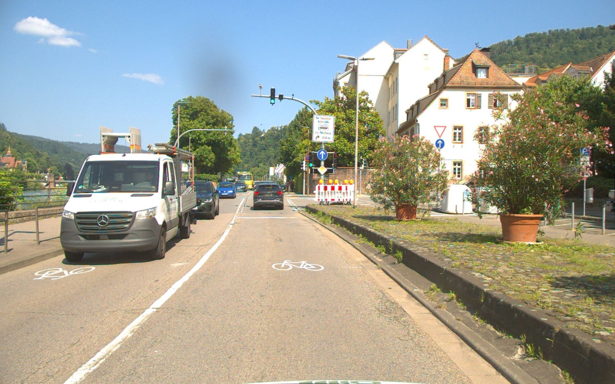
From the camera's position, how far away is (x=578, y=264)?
722 centimetres

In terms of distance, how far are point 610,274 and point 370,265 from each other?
4.33 metres

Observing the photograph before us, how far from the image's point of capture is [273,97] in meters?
29.2

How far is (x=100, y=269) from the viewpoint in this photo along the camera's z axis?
9.79 m

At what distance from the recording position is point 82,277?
28.3 feet

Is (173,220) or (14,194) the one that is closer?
(173,220)

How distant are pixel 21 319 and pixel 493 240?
325 inches

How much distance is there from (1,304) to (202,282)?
8.86 ft

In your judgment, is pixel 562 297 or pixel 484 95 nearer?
pixel 562 297

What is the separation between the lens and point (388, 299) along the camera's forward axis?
6.96m

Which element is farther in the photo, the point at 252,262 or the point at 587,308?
the point at 252,262

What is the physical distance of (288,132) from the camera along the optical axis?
2968 inches

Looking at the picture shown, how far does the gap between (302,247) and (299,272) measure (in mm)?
3788

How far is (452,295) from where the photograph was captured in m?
6.58

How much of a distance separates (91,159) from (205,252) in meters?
3.30

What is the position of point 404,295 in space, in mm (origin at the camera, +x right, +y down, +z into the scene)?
(1295, 1432, 7271)

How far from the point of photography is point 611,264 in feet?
24.3

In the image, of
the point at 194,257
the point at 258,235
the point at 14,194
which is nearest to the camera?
the point at 194,257

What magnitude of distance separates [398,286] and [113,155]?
751 centimetres

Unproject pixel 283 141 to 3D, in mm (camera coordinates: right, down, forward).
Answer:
(-4225, -6552, 75266)

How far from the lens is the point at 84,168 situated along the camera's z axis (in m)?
11.5

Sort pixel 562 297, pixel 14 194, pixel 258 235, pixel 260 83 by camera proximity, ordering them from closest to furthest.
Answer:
pixel 562 297 < pixel 258 235 < pixel 14 194 < pixel 260 83

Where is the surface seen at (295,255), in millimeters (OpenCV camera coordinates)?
(-382, 1385, 11311)
